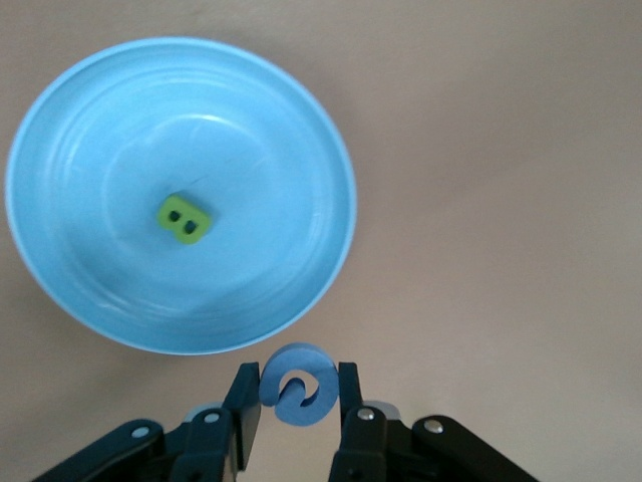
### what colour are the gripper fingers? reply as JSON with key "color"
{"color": "black"}

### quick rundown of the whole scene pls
A round light blue plate sits on a plain beige surface, with a small green letter B lying on it. Below the plate, a black two-fingered gripper is holding a blue curled piece that looks like a foam or plastic character. Nothing else is on the surface.

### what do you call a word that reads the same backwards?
A palindrome

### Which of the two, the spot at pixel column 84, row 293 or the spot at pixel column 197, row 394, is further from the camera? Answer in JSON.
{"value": "spot at pixel column 197, row 394"}

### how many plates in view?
Just one

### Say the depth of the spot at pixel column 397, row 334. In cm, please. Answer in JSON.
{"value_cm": 33.6}

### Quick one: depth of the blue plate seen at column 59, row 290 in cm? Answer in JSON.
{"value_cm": 23.0}

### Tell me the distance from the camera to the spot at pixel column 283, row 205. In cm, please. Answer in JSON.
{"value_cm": 26.3}

